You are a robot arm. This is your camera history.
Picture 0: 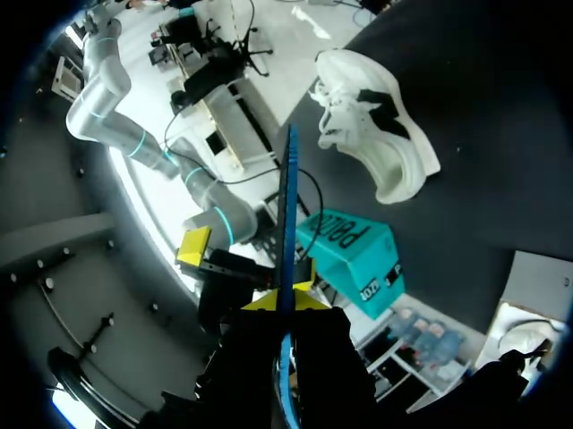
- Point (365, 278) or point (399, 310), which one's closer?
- Point (365, 278)
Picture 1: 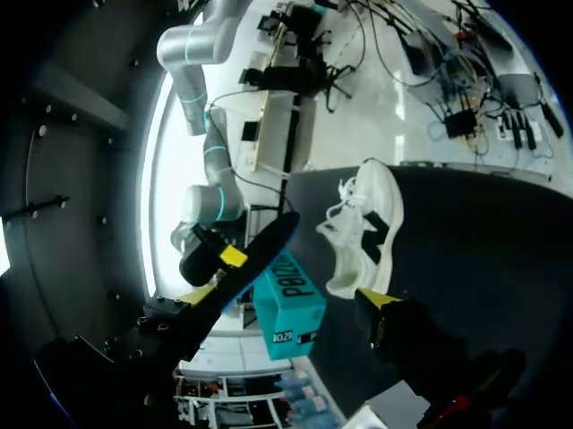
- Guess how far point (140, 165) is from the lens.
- Approximately 2.150m
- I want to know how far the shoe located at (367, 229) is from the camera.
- Approximately 0.322m
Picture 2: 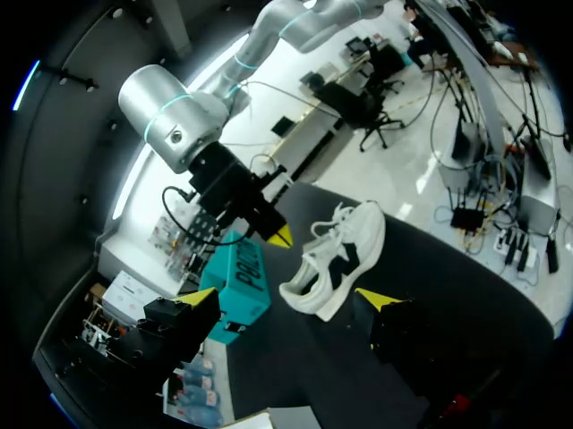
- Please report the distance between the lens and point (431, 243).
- Approximately 0.271m
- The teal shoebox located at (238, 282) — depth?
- Approximately 0.535m
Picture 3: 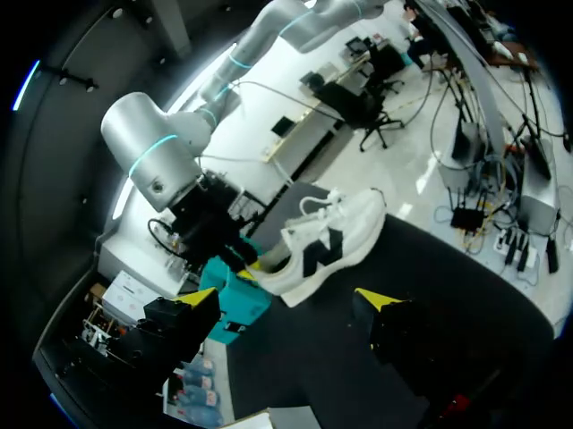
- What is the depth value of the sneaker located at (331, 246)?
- Approximately 0.313m
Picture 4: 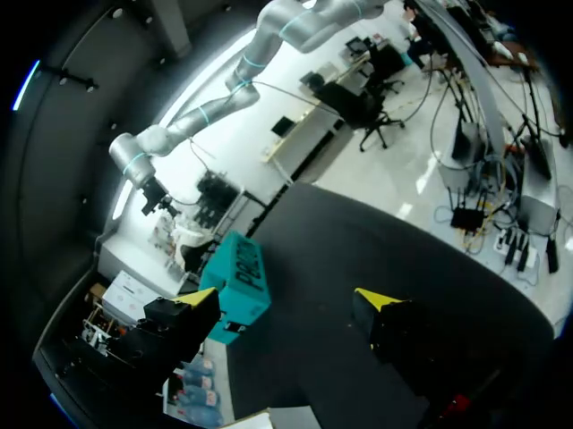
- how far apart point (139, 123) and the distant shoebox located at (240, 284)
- Approximately 3.271m
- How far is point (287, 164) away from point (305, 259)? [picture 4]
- Approximately 2.983m
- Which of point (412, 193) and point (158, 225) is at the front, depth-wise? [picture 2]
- Point (412, 193)
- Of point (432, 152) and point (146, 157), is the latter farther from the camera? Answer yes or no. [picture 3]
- No
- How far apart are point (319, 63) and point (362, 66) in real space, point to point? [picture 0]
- Approximately 0.081m
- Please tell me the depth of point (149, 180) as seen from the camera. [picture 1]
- Approximately 2.418m
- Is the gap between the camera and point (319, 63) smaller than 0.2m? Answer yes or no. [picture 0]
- No
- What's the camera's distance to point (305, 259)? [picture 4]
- Approximately 0.558m
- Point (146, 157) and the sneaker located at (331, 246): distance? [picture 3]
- Approximately 0.313m
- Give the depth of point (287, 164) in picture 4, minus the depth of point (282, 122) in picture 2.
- 0.604m
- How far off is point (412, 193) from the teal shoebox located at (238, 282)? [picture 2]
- Approximately 1.350m
